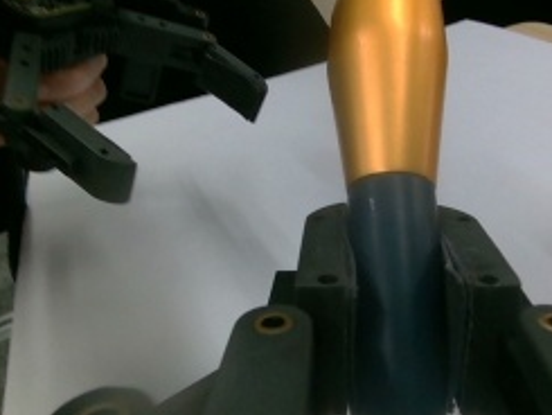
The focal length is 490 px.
What's the z-distance of the surface at column 46, row 23 from the camera? Roughly is fine. Tell me briefly. It's 9 inches away.
How much distance separates the camera from the surface at column 444, row 276? Roughly is fine. Tell me briefly. I'd estimate 3 inches.
What's the distance to the surface at column 467, row 93 from the camera position? Roughly is fine. Tell me briefly. Depth: 16 inches.
How far away from the viewer does the surface at column 458, row 244 sit? Roughly is fine. Tell me briefly. About 3 inches.
Between the surface at column 294, row 179 and the surface at column 296, row 350, what's closest to the camera? Tell me briefly. The surface at column 296, row 350 is nearer.
What is the depth value of the surface at column 463, row 107? Roughly is fine. Tell me briefly. Roughly 15 inches.
